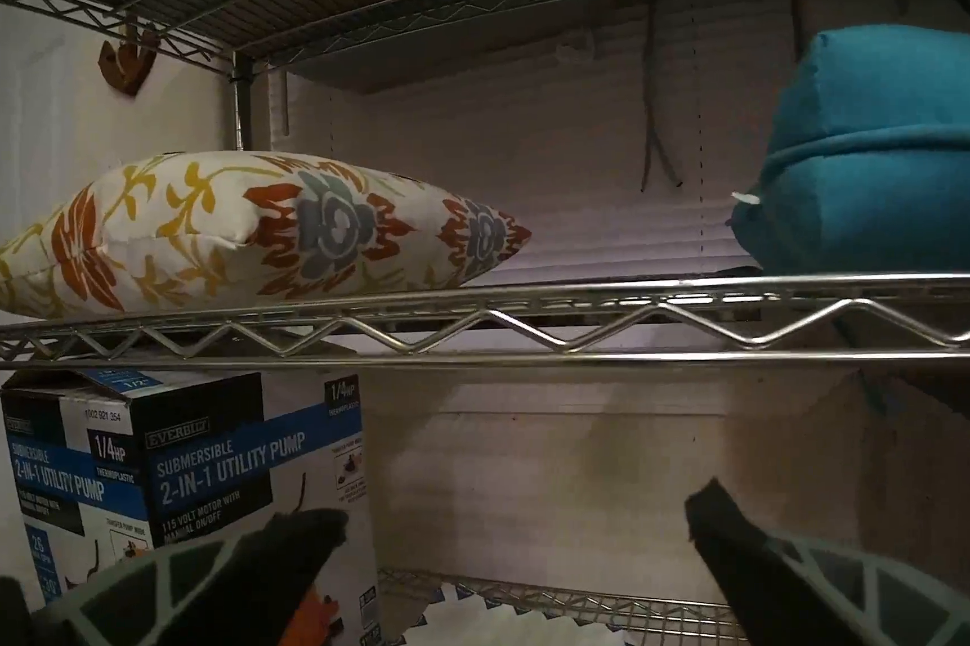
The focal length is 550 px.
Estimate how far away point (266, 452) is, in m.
0.432
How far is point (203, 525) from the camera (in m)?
0.376
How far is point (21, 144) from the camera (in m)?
1.096
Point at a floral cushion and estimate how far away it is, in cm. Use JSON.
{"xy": [172, 231], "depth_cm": 27.5}
